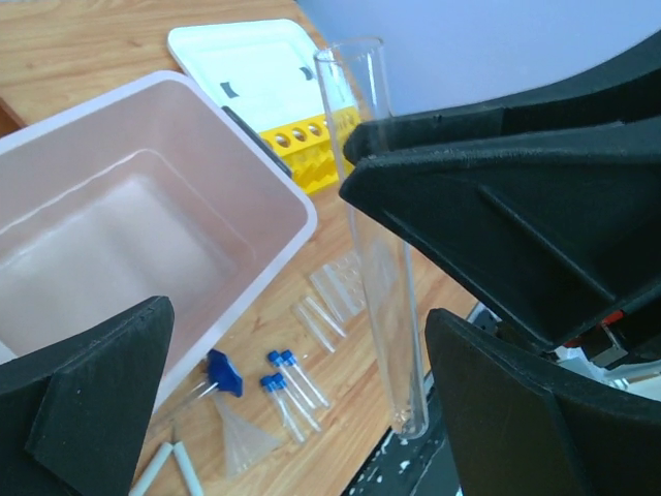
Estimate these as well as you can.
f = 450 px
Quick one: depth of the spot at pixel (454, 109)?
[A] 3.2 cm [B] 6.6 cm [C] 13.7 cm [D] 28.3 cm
C
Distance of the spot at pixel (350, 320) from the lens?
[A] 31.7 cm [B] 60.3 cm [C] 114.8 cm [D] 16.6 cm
B
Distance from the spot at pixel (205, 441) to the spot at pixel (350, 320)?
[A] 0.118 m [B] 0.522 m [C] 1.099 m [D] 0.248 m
D
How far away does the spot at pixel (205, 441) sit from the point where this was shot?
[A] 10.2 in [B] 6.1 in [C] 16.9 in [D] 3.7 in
C
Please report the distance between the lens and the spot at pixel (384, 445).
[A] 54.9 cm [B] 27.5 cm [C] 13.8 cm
A
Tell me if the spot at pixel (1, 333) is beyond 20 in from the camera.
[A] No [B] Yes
A
